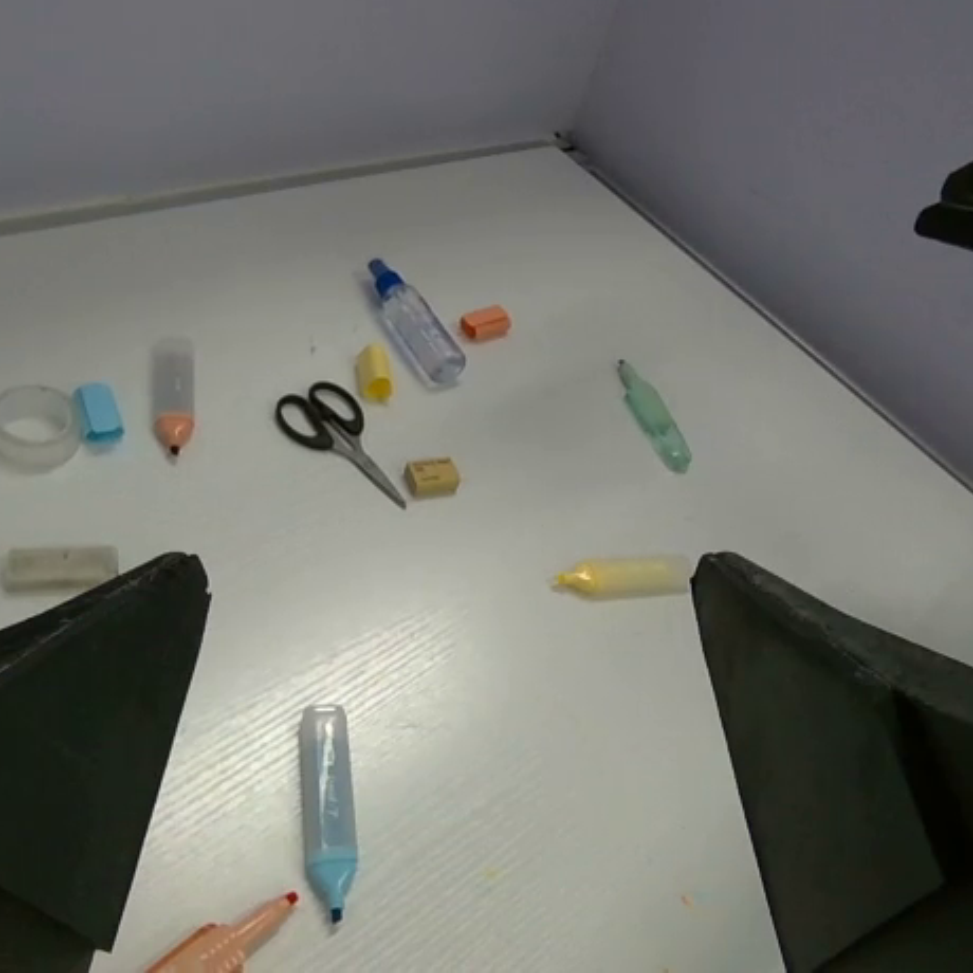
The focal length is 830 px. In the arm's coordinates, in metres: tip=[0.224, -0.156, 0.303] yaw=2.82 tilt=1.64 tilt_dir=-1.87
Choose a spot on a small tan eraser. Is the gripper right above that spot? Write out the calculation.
Small tan eraser: at (434, 476)
Where the gripper would land: (284, 961)
Gap right in the image: about 0.053 m
Gap up in the image: about 0.286 m
Image right, in the arm's axes = (cos(yaw), sin(yaw)) = (cos(2.82), sin(2.82)) = (-0.949, 0.316)
Image up, in the arm's axes = (-sin(yaw), cos(yaw)) = (-0.316, -0.949)
Move = gap right * image right + gap up * image up = 0.053 * (-0.949, 0.316) + 0.286 * (-0.316, -0.949) = (-0.141, -0.255) m
Target = tip + move = (0.224, -0.156) + (-0.141, -0.255) = (0.083, -0.411) m
Length of the move = sqrt((-0.141)^2 + (-0.255)^2) = 0.291 m
Lined up (within 0.02 m)? 0.291 >= 0.02, so no
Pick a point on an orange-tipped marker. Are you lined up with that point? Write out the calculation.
Orange-tipped marker: at (242, 935)
Where the gripper would land: (284, 961)
Gap right in the image: about -0.019 m
Gap up in the image: about 0.007 m
Image right, in the arm's axes = (cos(yaw), sin(yaw)) = (cos(2.82), sin(2.82)) = (-0.949, 0.316)
Image up, in the arm's axes = (-sin(yaw), cos(yaw)) = (-0.316, -0.949)
Move = gap right * image right + gap up * image up = -0.019 * (-0.949, 0.316) + 0.007 * (-0.316, -0.949) = (0.016, -0.013) m
Target = tip + move = (0.224, -0.156) + (0.016, -0.013) = (0.240, -0.169) m
Length of the move = sqrt(0.016^2 + (-0.013)^2) = 0.021 m
Lined up (within 0.02 m)? 0.021 >= 0.02, so no
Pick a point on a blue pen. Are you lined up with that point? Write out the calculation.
Blue pen: at (326, 751)
Where the gripper would land: (284, 961)
Gap right in the image: about 0.006 m
Gap up in the image: about 0.092 m
Image right, in the arm's axes = (cos(yaw), sin(yaw)) = (cos(2.82), sin(2.82)) = (-0.949, 0.316)
Image up, in the arm's axes = (-sin(yaw), cos(yaw)) = (-0.316, -0.949)
Move = gap right * image right + gap up * image up = 0.006 * (-0.949, 0.316) + 0.092 * (-0.316, -0.949) = (-0.035, -0.085) m
Target = tip + move = (0.224, -0.156) + (-0.035, -0.085) = (0.189, -0.241) m
Length of the move = sqrt((-0.035)^2 + (-0.085)^2) = 0.092 m
Lined up (within 0.02 m)? 0.092 >= 0.02, so no
